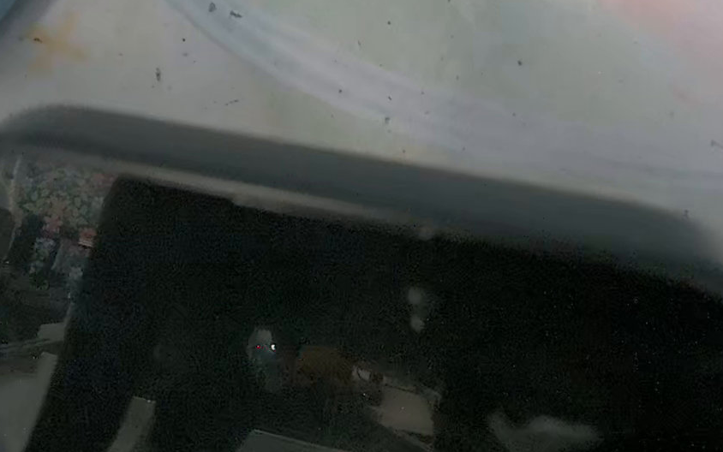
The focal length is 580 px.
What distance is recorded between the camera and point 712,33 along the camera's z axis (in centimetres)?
19.4

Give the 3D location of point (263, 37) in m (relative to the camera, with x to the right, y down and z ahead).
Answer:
(-0.034, -0.062, 0.195)

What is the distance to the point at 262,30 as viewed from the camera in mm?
196

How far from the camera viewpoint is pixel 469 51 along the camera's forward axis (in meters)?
0.194

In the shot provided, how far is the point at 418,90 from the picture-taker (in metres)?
0.192

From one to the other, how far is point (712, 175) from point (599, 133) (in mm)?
37

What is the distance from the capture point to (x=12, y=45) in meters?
0.195

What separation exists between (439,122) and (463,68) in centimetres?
2.0

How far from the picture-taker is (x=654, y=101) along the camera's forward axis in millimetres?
190

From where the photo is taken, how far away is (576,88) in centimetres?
19.1

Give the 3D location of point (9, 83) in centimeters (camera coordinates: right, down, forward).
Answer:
(-12.1, -4.6, 19.3)

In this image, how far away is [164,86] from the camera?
193 millimetres

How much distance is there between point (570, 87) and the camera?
0.628 ft

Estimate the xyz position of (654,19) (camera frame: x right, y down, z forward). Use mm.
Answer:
(100, -67, 195)
